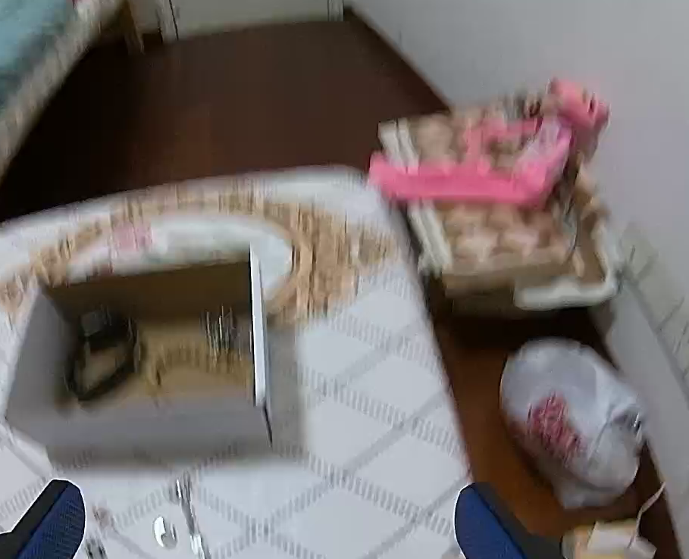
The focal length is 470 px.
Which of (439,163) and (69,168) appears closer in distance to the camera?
(439,163)

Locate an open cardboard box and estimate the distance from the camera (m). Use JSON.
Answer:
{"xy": [151, 428], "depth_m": 0.260}

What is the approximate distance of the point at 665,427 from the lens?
0.633 meters

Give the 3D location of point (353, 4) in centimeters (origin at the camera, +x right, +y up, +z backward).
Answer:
(10.1, 140.4, -209.0)

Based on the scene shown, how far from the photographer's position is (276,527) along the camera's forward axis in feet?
0.865

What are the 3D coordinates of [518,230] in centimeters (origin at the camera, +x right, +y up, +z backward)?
(30.9, 9.3, -78.8)

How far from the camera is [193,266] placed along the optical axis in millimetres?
325

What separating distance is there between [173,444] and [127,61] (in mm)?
2174

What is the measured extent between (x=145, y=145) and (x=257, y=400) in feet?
4.372

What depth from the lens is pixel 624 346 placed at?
75.6cm

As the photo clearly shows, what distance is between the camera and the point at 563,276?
29.26 inches

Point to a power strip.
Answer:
(683, 354)

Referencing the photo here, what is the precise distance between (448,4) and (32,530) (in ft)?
4.803

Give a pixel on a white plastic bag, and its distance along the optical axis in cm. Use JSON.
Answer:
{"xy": [569, 421], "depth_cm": 59.6}

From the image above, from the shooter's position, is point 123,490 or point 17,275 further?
point 17,275

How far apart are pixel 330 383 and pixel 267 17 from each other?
232.8 centimetres

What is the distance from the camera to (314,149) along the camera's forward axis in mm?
1319

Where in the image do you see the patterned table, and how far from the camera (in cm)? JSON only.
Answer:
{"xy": [349, 445], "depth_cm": 30.4}

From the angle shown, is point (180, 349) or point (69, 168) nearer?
point (180, 349)

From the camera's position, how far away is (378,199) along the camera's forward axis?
1.567 ft

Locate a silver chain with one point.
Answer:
[202, 548]

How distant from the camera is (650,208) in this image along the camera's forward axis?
0.650 m

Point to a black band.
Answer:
(101,354)
